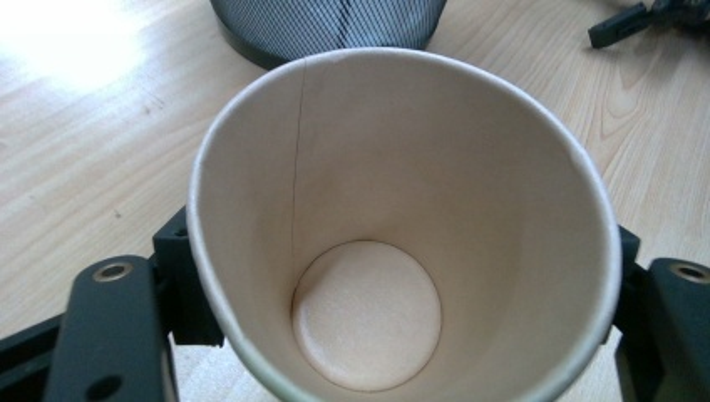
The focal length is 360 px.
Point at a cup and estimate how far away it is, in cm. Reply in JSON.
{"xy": [402, 243], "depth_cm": 16.2}
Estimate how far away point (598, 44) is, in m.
0.32
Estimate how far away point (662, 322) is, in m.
0.06
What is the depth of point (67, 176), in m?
0.21
